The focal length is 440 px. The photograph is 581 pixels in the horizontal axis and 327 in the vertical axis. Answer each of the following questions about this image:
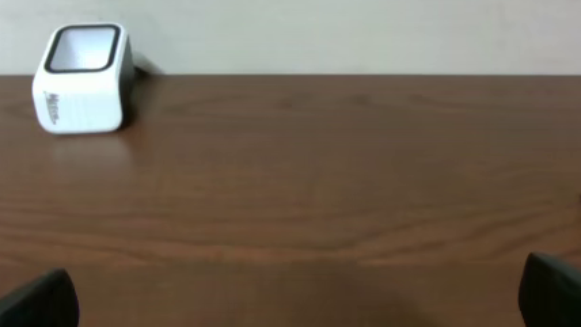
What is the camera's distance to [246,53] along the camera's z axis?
0.597 meters

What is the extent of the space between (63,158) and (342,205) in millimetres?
281

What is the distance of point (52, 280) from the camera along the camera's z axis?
87mm

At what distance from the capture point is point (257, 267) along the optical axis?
1.065 feet

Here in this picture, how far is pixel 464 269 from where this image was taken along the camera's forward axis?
0.325 meters

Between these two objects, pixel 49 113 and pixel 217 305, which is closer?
pixel 217 305

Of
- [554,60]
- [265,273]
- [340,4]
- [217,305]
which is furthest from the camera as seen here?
[554,60]

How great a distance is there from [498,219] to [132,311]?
293 mm

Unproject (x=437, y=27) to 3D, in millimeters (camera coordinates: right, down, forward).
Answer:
(196, -180, 576)

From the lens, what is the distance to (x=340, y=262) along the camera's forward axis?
1.081 feet

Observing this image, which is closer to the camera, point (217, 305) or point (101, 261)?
point (217, 305)

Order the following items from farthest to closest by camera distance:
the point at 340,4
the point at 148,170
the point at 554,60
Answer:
the point at 554,60, the point at 340,4, the point at 148,170

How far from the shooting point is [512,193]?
15.74 inches

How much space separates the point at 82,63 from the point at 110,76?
43 millimetres

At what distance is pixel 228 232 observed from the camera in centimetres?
35.4

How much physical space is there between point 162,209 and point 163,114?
0.175 meters

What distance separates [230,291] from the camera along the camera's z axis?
30.7 cm

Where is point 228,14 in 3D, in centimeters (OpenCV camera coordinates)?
(-8.1, -19.5, 56.6)

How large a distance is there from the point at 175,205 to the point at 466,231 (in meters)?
0.242

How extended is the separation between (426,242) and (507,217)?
80 millimetres

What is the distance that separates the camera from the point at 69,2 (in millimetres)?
557

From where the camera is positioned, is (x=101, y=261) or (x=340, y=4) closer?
(x=101, y=261)

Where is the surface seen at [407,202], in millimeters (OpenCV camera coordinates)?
(102, 34, 387)
